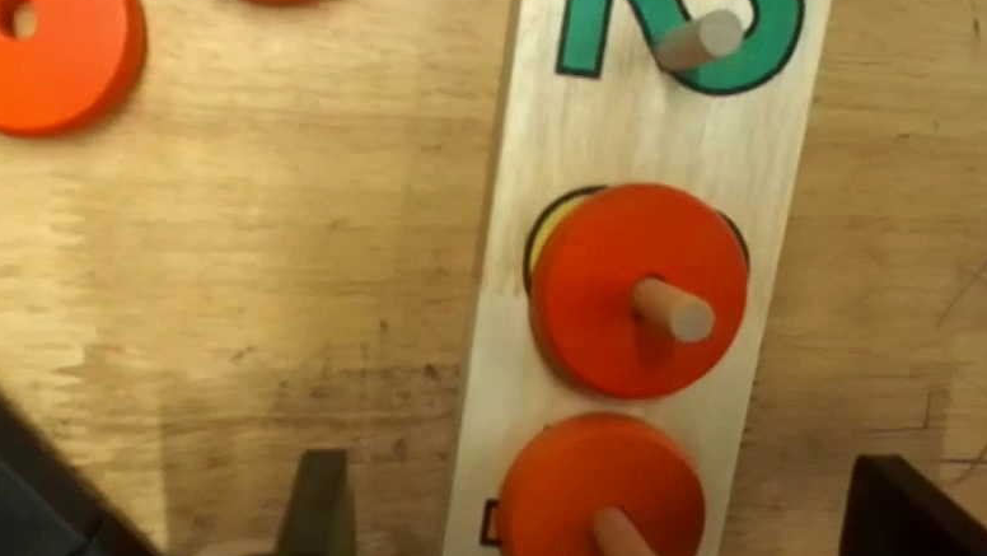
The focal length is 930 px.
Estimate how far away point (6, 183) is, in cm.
16.5
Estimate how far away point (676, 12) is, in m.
0.157
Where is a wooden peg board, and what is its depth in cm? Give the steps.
Position in the image: (609, 124)
Endpoints: (484, 248), (769, 294)
Size in pixels = sqrt((769 - 484)^2 + (294 - 248)^2) = 289 px
Real size: about 5.3 cm
Distance = focal length * real size / size in pixels = 930 * 5.3 / 289 = 17.1 cm
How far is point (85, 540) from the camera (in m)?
0.161
